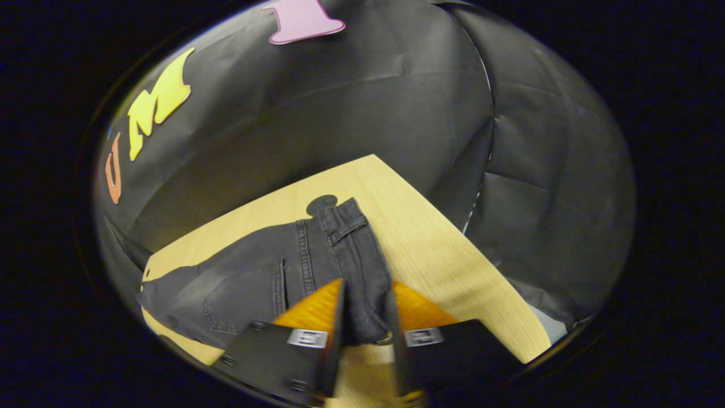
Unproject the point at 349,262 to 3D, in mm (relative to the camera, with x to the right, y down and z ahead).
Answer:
(-13, 55, 160)

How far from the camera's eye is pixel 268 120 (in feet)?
0.932

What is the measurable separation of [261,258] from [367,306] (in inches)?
5.82

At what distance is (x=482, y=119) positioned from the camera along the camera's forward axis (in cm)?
34.9

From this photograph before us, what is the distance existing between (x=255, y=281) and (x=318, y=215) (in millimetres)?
131

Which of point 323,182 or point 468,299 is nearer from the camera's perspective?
point 468,299

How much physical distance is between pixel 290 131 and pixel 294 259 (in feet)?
0.949

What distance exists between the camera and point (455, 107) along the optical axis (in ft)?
1.081

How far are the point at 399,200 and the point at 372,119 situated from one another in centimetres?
23.6

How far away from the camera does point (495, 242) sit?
1.928 feet

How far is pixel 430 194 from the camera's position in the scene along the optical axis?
466 mm

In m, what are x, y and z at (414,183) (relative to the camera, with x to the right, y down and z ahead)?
(0.130, -0.074, 0.440)

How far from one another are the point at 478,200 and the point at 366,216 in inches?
21.76

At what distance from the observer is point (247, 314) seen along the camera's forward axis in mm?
122

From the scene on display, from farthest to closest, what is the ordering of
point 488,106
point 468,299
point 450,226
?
point 488,106 → point 450,226 → point 468,299

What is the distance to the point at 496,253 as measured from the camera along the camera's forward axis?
0.603m

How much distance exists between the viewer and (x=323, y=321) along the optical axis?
0.080 m

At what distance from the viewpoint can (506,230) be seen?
52.0cm

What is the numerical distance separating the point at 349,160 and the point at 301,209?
190 mm

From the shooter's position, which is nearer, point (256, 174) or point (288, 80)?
point (288, 80)

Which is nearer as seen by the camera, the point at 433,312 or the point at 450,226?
the point at 433,312

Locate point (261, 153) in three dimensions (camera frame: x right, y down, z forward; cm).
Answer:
(-21.7, -13.5, 32.5)

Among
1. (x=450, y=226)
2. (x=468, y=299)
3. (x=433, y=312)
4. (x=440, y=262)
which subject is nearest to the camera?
(x=433, y=312)
